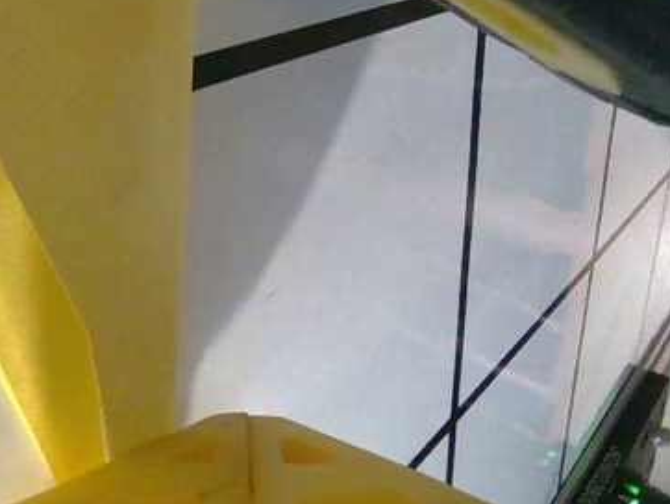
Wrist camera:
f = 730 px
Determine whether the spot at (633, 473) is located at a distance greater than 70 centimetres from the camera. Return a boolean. False
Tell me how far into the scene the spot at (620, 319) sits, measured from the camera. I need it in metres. It's about 0.322 metres away.
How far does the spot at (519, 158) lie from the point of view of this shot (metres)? Roughly 0.177 metres from the viewpoint.
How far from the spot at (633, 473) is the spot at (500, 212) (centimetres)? Just about 22.9 centimetres.
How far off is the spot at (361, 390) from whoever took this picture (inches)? The spot at (361, 390) sits about 5.5 inches away.
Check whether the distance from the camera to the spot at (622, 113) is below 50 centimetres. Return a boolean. True
